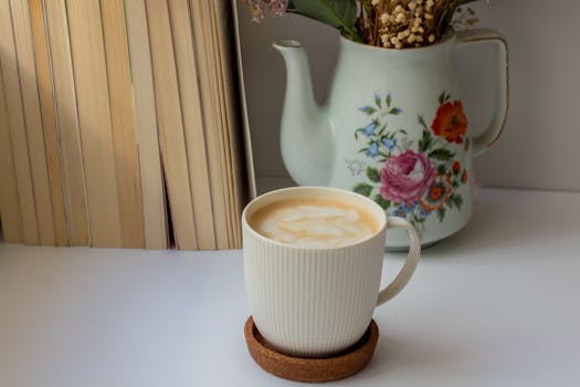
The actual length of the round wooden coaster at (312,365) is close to 8.4 cm.
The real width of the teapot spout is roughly 3.9 cm.
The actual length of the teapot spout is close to 11.7 cm.
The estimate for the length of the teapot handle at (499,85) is 9.5 cm.
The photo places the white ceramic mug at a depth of 91.9 cm.
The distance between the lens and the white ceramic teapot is 105.3 cm.
